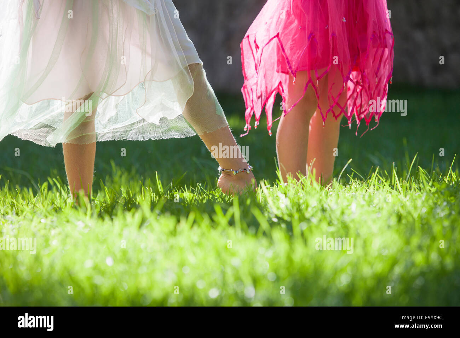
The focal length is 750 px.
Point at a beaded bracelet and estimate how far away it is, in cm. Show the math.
Pixel: (235, 171)
Edges: (219, 170), (252, 169)
Apparent size = √((252 − 219)² + (170 − 169)²) = 33 px
Physical size ≈ 6.3 cm
Depth = focal length × physical size ÷ apparent size = 750 × 6.3 ÷ 33 = 143.2 cm
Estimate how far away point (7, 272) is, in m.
1.03
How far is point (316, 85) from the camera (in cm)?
139.0
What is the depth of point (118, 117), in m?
1.39
